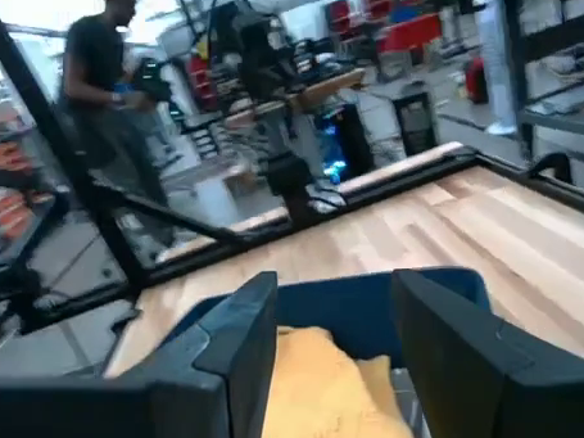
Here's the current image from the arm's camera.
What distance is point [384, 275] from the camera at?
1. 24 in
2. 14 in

2

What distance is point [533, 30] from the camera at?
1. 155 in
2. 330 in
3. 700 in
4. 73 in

4

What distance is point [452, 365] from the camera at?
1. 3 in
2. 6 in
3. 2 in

1

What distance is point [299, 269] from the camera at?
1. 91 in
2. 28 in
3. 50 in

2

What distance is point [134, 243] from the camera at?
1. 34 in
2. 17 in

1

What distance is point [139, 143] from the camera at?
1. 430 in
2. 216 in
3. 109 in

3

